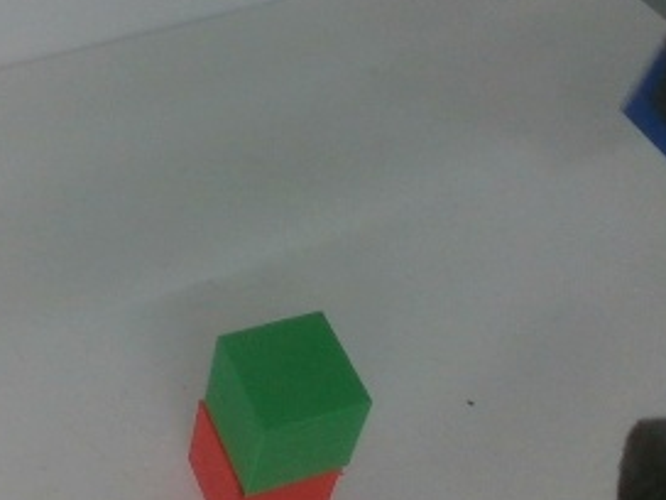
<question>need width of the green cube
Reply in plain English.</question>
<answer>In reality, the green cube is 6.8 centimeters wide.</answer>
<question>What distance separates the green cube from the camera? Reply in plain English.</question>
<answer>The camera depth at the green cube is 45.1 centimeters.</answer>
